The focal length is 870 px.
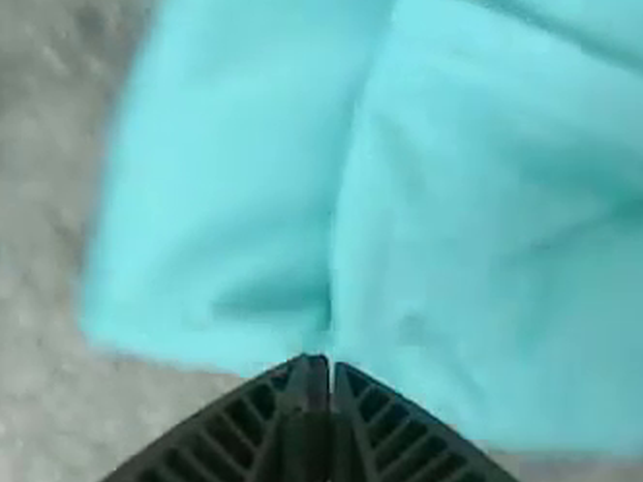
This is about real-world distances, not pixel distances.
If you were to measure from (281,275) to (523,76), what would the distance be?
0.229 feet

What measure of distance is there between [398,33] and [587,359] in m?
0.09

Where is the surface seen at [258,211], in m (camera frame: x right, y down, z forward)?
(-0.014, -0.006, 0.191)

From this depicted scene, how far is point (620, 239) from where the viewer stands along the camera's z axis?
203 millimetres

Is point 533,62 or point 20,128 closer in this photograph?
point 533,62

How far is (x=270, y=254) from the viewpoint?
18.9cm

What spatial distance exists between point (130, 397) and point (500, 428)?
9.3cm

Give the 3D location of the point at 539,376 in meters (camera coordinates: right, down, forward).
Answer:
(0.051, 0.032, 0.200)

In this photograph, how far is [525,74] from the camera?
193 mm

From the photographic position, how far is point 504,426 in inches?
7.70

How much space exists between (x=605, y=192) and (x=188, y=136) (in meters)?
0.10

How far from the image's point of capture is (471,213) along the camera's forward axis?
7.60 inches

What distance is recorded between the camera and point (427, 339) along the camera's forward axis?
0.19 m

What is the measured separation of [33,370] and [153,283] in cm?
5.1

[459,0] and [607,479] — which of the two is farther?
[607,479]

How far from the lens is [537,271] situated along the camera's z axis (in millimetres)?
198

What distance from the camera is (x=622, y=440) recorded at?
20.7cm

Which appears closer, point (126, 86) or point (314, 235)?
point (314, 235)

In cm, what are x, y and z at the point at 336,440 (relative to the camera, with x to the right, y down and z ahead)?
(0.2, 2.8, 12.4)

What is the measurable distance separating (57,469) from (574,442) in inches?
5.04

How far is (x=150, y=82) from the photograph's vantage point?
0.20 m
